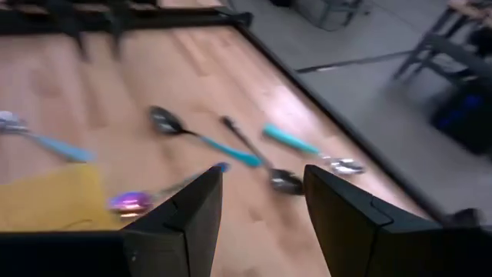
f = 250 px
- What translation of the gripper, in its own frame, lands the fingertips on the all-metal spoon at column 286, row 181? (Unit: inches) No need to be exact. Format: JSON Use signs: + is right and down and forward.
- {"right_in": 2, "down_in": 6, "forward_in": 10}
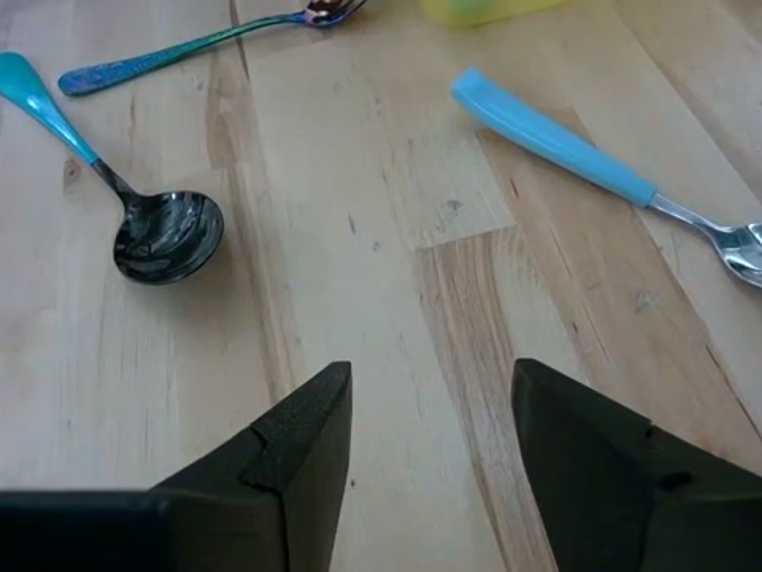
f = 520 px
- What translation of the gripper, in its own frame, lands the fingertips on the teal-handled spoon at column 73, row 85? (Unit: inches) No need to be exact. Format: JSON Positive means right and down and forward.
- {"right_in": -6, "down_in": -3, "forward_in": 7}
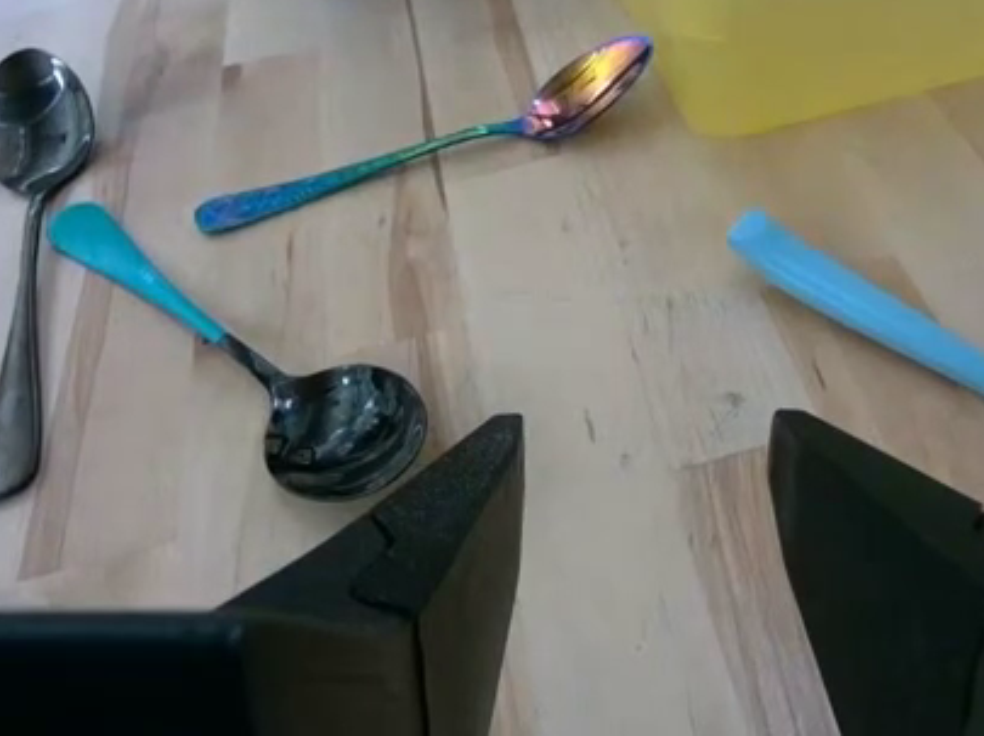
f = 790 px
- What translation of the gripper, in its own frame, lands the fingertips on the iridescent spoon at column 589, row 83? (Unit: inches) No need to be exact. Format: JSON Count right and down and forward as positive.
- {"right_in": 0, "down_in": -1, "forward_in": 8}
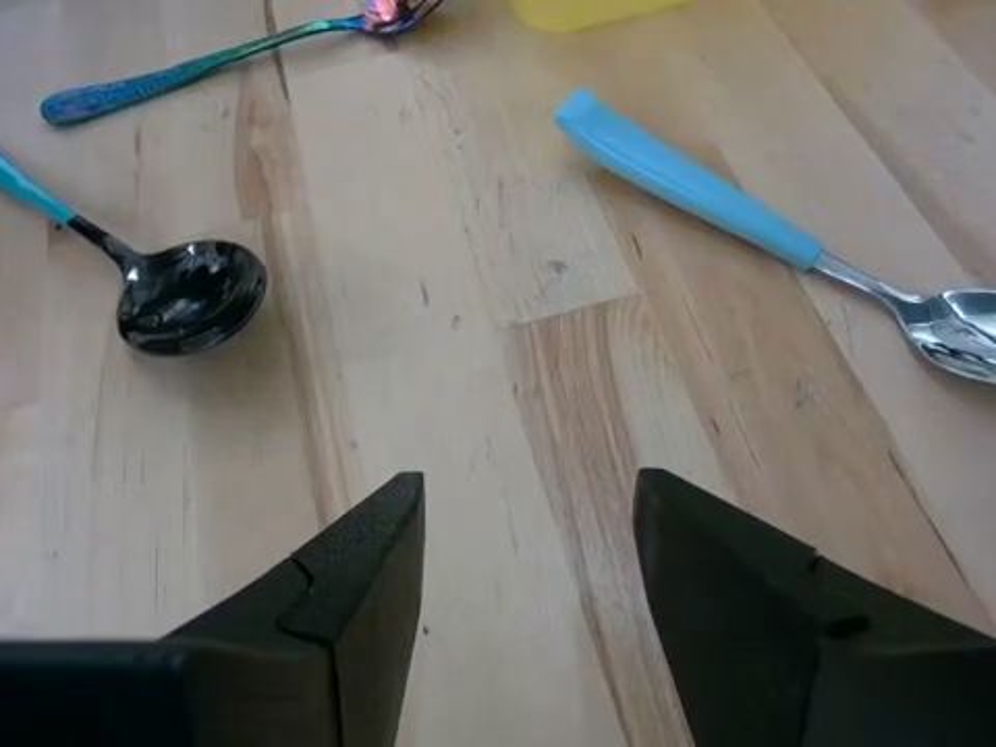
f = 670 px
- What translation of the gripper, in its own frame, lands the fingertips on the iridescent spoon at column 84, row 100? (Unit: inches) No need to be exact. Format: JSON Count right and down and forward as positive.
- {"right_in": -6, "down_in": -3, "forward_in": 7}
